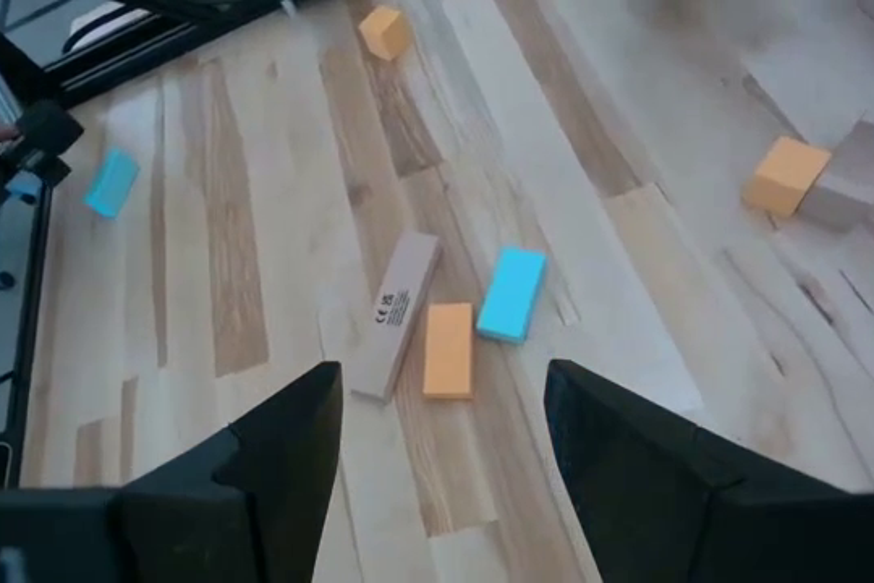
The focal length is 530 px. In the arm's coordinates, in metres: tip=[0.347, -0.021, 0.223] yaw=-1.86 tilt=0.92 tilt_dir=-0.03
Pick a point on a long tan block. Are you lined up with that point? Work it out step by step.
Long tan block: pixel (410, 272)
Going straight down, the gripper lands at: (541, 517)
Error right in the picture ≈ -0.068 m
Error up in the picture ≈ 0.160 m
Picture right, in the arm's axes = (cos(yaw), sin(yaw)) = (cos(-1.86), sin(-1.86)) = (-0.285, -0.958)
Picture up, in the arm's axes = (-sin(yaw), cos(yaw)) = (0.958, -0.285)
Move = error right × picture right + error up × picture up = -0.068 × (-0.285, -0.958) + 0.160 × (0.958, -0.285) = (0.173, 0.020) m
New position = tip + move = (0.347, -0.021) + (0.173, 0.020) = (0.520, -0.001) m
Length of the move = √(0.173² + 0.020²) = 0.174 m
Lined up (within 0.02 m)? 0.174 ≥ 0.02, so no
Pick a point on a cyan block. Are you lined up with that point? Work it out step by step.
Cyan block: pixel (507, 310)
Going straight down, the gripper lands at: (541, 517)
Error right in the picture ≈ -0.004 m
Error up in the picture ≈ 0.122 m
Picture right, in the arm's axes = (cos(yaw), sin(yaw)) = (cos(-1.86), sin(-1.86)) = (-0.285, -0.958)
Picture up, in the arm's axes = (-sin(yaw), cos(yaw)) = (0.958, -0.285)
Move = error right × picture right + error up × picture up = -0.004 × (-0.285, -0.958) + 0.122 × (0.958, -0.285) = (0.118, -0.031) m
New position = tip + move = (0.347, -0.021) + (0.118, -0.031) = (0.465, -0.052) m
Length of the move = √(0.118² + (-0.031)²) = 0.122 m
Lined up (within 0.02 m)? 0.122 ≥ 0.02, so no
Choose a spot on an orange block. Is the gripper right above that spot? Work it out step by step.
Orange block: pixel (384, 26)
Going straight down, the gripper lands at: (541, 517)
Error right in the picture ≈ -0.080 m
Error up in the picture ≈ 0.404 m
Picture right, in the arm's axes = (cos(yaw), sin(yaw)) = (cos(-1.86), sin(-1.86)) = (-0.285, -0.958)
Picture up, in the arm's axes = (-sin(yaw), cos(yaw)) = (0.958, -0.285)
Move = error right × picture right + error up × picture up = -0.080 × (-0.285, -0.958) + 0.404 × (0.958, -0.285) = (0.410, -0.038) m
New position = tip + move = (0.347, -0.021) + (0.410, -0.038) = (0.757, -0.059) m
Length of the move = √(0.410² + (-0.038)²) = 0.412 m
Lined up (within 0.02 m)? 0.412 ≥ 0.02, so no
